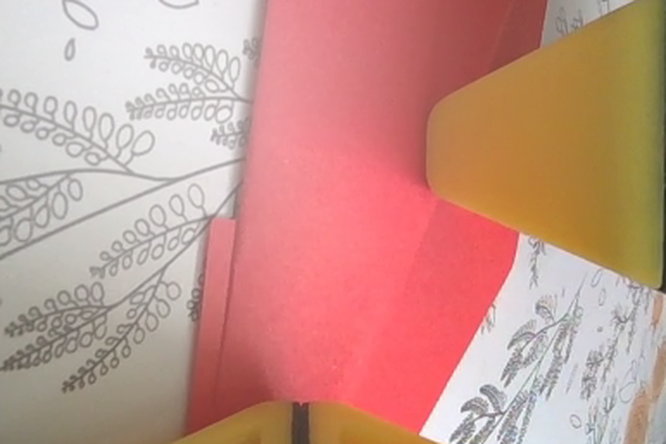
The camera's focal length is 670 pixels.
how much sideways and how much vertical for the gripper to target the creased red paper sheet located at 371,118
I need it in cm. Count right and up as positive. +1.1, +3.7
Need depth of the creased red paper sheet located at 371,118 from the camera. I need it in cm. 10.1
